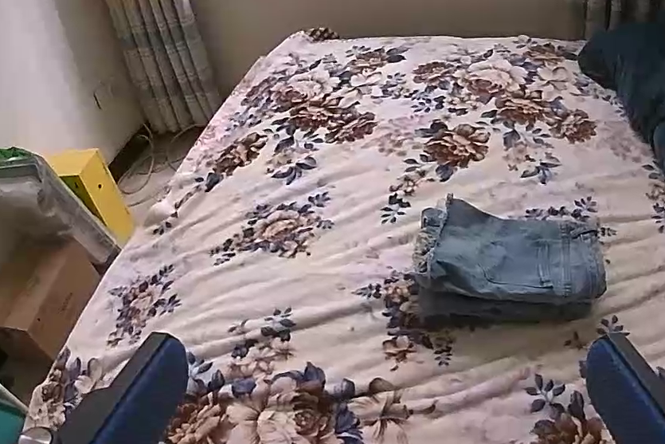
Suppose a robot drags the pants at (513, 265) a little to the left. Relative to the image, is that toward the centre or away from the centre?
Toward the centre.
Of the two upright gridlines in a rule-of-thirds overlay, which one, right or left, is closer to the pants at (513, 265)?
Right.
